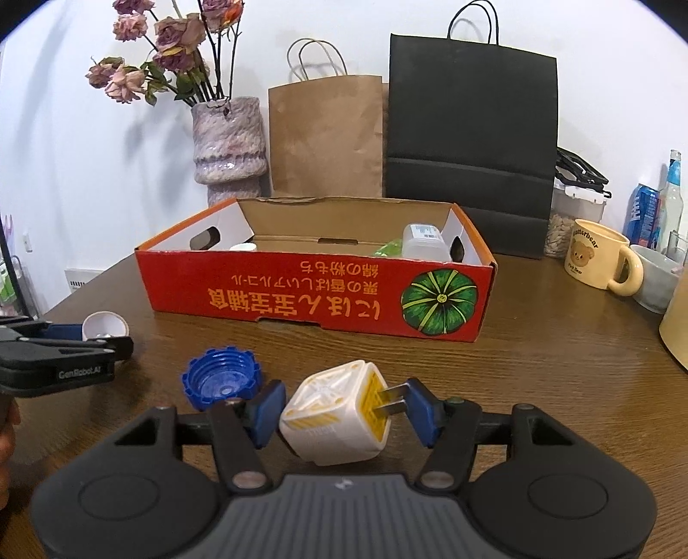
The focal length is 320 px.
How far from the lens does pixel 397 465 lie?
15.8 centimetres

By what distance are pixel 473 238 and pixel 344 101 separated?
322mm

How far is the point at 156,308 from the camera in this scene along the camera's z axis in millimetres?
298

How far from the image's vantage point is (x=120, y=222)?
710 mm

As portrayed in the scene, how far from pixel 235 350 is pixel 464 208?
369mm

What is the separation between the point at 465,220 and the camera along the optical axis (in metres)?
0.32

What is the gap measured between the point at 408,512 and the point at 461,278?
0.650 feet

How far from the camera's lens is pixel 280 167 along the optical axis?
0.51 m

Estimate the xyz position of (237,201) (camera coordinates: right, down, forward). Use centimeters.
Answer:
(-16.5, -16.8, 44.9)

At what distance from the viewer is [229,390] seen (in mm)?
192

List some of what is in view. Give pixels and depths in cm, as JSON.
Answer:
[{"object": "plug", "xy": [339, 415], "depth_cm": 11.3}, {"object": "blue cap", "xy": [221, 379], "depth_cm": 20.0}]

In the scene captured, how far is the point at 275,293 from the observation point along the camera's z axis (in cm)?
25.7

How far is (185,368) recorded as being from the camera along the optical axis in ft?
0.74

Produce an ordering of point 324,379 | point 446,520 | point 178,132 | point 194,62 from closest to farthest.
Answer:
point 446,520
point 324,379
point 194,62
point 178,132

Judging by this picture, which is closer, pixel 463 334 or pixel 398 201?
pixel 463 334

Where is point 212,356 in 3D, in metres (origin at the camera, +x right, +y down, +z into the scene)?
(-0.092, 0.032, 0.207)

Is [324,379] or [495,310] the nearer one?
[324,379]

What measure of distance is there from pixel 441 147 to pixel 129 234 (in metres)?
0.81
